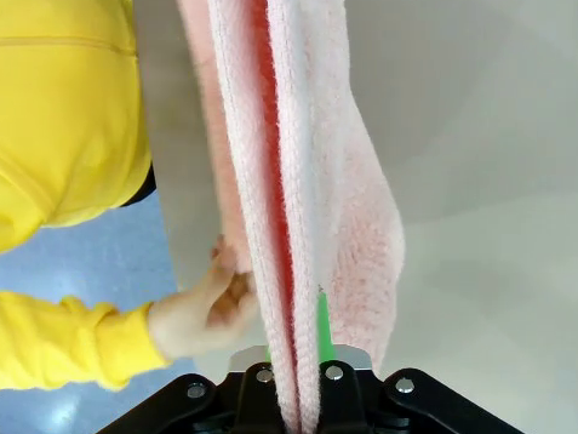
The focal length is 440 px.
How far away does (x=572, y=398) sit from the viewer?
1.593 ft

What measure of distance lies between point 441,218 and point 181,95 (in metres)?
0.348

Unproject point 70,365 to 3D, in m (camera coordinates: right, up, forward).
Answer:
(-0.212, -0.145, 0.375)

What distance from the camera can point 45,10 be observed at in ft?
1.230

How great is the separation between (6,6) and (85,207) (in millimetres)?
288

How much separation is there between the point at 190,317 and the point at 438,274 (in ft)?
0.945

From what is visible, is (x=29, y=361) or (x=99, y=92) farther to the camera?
(x=99, y=92)

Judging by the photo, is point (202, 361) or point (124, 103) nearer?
point (124, 103)

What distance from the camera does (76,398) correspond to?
6.806ft

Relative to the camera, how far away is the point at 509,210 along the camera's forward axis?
453mm

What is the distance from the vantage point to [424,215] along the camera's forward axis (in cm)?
48.3

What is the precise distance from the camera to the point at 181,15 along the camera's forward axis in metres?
0.499

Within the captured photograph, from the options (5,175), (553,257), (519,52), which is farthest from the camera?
(553,257)

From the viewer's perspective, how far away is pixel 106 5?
0.471 metres

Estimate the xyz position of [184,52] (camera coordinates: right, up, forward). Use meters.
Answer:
(-0.130, 0.202, 0.509)

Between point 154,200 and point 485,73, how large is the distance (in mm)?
1365

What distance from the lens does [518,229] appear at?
456mm

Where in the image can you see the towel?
(293, 146)
